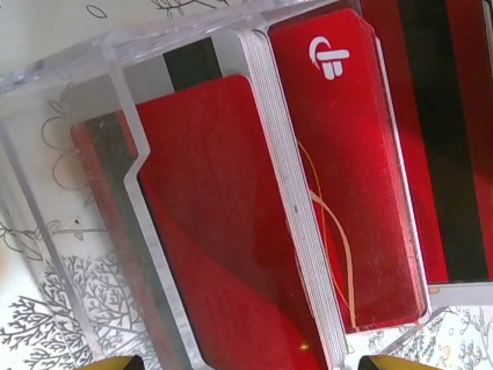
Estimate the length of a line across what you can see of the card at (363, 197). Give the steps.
Real span ≈ 8.6 cm
Edges: (318, 16), (395, 324)
Apparent span = √((395 - 318)² + (324 - 16)²) = 317 px
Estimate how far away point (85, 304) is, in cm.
12.9
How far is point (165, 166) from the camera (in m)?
0.11
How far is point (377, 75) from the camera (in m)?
0.11
